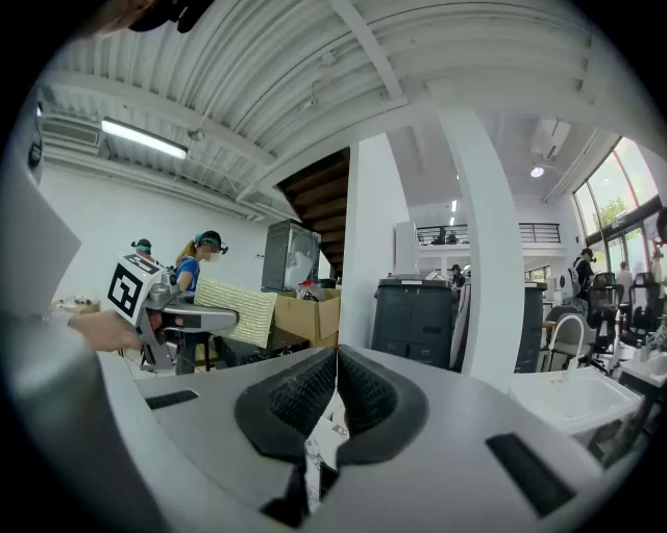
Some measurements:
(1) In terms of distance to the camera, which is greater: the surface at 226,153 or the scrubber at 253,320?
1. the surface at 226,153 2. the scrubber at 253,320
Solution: 1
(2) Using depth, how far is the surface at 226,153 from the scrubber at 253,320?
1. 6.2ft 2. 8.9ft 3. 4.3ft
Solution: 2
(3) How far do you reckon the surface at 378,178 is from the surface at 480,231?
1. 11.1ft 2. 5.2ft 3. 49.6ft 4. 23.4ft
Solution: 2
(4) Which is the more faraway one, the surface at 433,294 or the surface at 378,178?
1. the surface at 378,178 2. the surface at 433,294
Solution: 1
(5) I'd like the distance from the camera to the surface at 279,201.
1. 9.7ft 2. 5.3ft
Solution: 1
